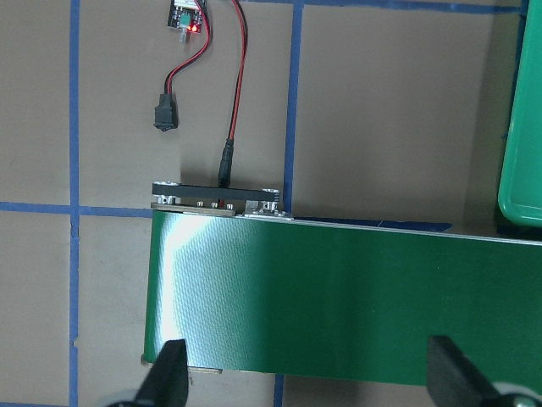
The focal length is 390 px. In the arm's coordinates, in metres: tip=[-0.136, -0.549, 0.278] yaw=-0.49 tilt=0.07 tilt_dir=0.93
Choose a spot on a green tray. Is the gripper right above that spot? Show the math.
Green tray: pixel (520, 194)
Spot straight below the gripper: (286, 255)
Error right in the picture ~ 0.263 m
Error up in the picture ~ 0.051 m
Picture right, in the arm's axes = (cos(yaw), sin(yaw)) = (cos(-0.49), sin(-0.49)) = (0.882, -0.471)
Picture up, in the arm's axes = (-sin(yaw), cos(yaw)) = (0.471, 0.882)
Move = error right * picture right + error up * picture up = 0.263 * (0.882, -0.471) + 0.051 * (0.471, 0.882) = (0.256, -0.079) m
Goal = tip + move = (-0.136, -0.549) + (0.256, -0.079) = (0.120, -0.628) m
Length of the move = sqrt(0.256**2 + (-0.079)**2) = 0.268 m
Lined up (within 0.02 m)? 0.268 >= 0.02, so no
